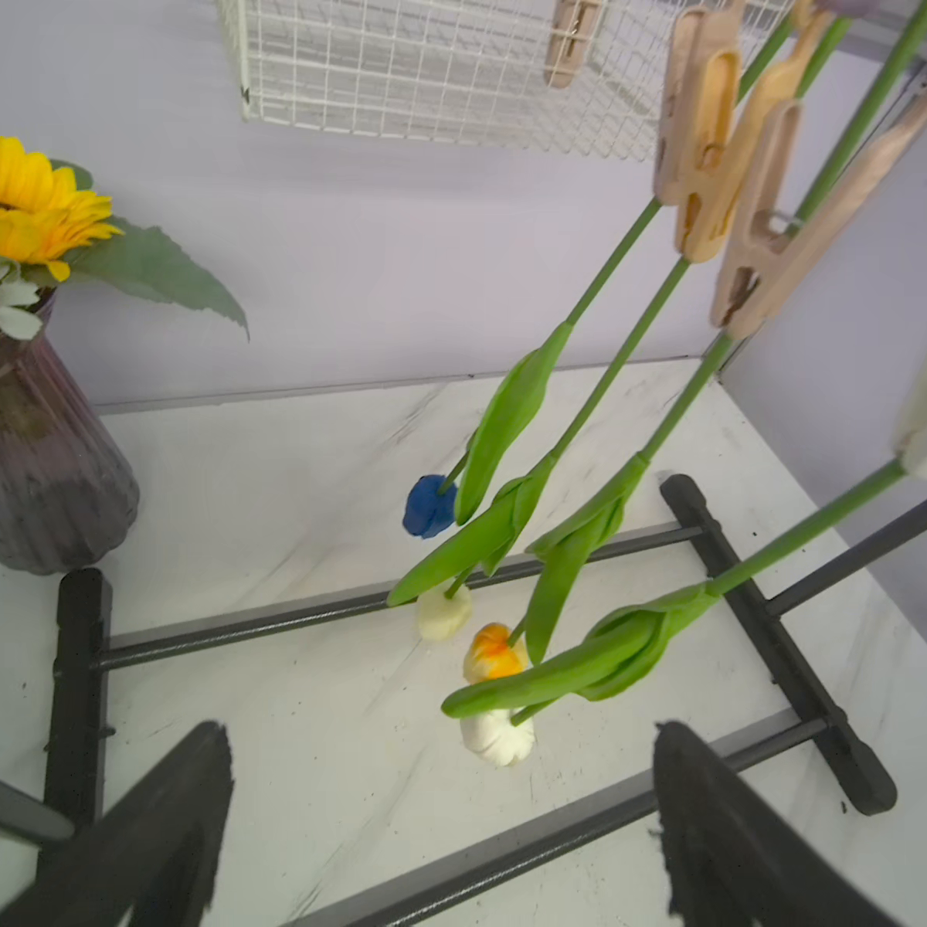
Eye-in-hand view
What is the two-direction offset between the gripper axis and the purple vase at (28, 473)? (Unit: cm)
26.1 centimetres left / 6.6 centimetres down
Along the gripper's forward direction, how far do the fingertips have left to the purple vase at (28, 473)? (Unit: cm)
approx. 22.2 centimetres
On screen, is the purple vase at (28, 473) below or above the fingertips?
above
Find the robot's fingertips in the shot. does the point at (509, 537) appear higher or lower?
higher
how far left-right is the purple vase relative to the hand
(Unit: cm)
26.1 centimetres left
